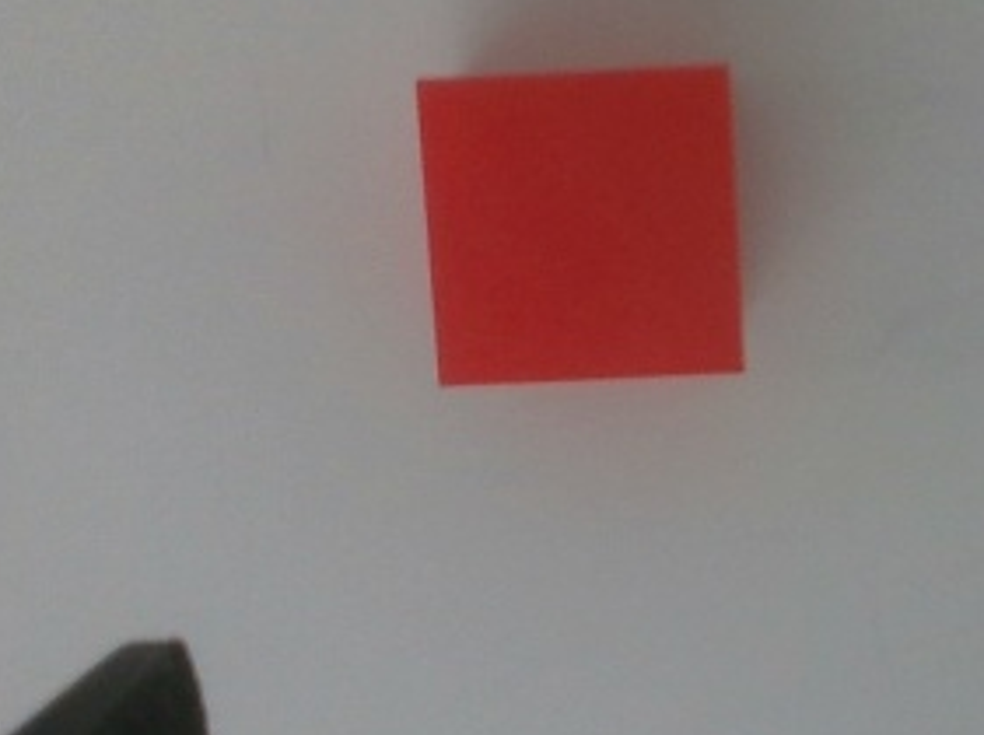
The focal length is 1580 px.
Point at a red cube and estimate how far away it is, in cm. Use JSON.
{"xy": [583, 225], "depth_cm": 24.5}
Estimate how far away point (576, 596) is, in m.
0.302
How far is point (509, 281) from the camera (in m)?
0.246
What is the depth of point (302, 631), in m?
0.304
